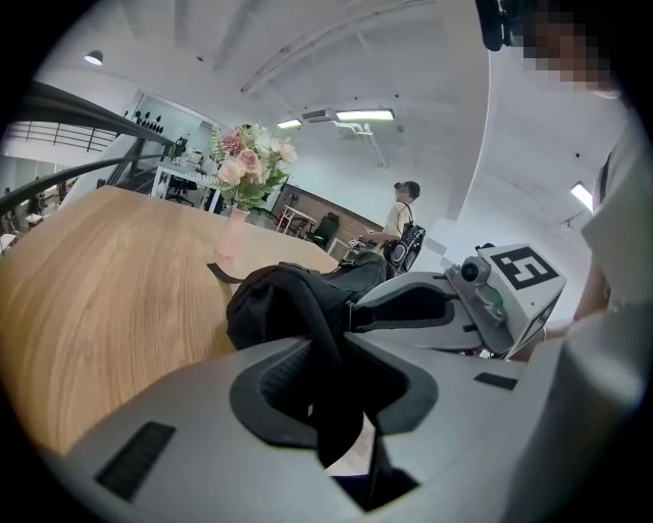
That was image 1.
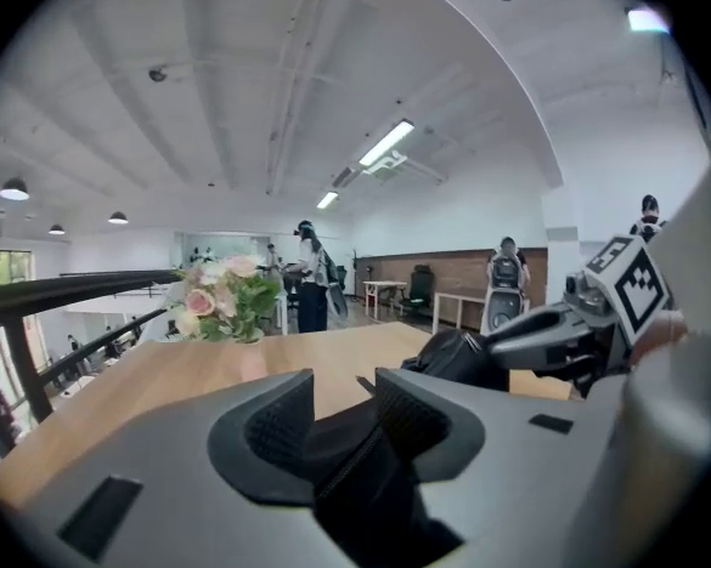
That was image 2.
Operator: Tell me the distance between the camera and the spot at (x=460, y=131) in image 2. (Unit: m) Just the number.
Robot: 2.06
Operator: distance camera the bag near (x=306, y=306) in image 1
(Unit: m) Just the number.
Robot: 0.11
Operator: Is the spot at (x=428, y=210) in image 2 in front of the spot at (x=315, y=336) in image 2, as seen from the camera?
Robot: nope
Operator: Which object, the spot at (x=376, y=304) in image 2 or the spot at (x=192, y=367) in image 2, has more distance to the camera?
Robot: spot at (x=376, y=304) in image 2
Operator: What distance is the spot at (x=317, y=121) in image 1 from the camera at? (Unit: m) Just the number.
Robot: 2.73
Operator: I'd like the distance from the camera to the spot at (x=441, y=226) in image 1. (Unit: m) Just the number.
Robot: 2.38
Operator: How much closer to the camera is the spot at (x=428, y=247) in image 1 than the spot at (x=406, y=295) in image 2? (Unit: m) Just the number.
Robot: 1.38
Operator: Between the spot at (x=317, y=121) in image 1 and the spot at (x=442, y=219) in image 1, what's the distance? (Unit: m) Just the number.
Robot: 3.29
